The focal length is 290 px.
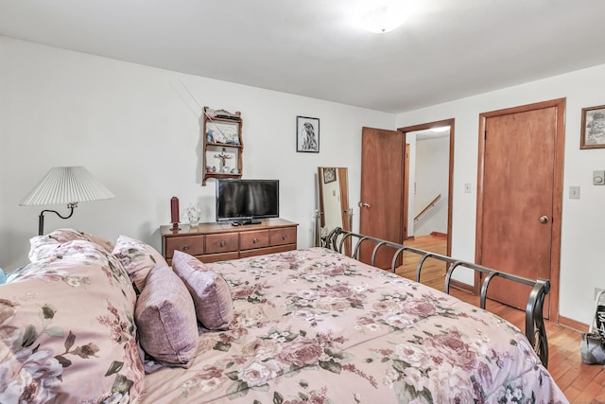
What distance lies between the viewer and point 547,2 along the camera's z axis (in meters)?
1.64

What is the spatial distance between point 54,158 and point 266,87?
2.09 metres

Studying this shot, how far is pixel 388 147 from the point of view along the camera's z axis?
13.9ft

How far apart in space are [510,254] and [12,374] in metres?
3.87

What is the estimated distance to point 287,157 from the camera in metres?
3.53

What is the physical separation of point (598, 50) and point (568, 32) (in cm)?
55

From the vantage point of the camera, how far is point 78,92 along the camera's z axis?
2443 millimetres

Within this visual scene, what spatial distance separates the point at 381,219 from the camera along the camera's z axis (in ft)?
13.8

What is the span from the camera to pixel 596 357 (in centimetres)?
210

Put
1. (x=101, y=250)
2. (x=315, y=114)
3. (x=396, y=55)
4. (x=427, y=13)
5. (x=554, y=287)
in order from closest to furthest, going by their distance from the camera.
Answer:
(x=101, y=250) → (x=427, y=13) → (x=396, y=55) → (x=554, y=287) → (x=315, y=114)

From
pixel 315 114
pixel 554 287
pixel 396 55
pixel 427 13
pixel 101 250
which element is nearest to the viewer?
pixel 101 250

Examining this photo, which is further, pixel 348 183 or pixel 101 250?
pixel 348 183

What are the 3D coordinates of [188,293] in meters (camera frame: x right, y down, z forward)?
(-0.45, 0.36, 1.13)

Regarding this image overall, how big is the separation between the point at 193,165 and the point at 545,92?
3.60 meters

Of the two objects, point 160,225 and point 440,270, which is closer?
point 160,225

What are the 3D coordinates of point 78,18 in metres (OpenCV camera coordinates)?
(-1.48, -1.21, 1.91)

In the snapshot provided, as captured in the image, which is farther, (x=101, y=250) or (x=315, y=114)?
(x=315, y=114)

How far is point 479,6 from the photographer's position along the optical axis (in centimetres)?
169

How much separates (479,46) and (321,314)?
2.29 meters

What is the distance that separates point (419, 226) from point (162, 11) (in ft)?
22.3

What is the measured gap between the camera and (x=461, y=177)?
358 centimetres

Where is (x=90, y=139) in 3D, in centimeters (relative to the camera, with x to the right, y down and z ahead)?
(-184, -54, 250)

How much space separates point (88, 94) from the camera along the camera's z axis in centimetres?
248
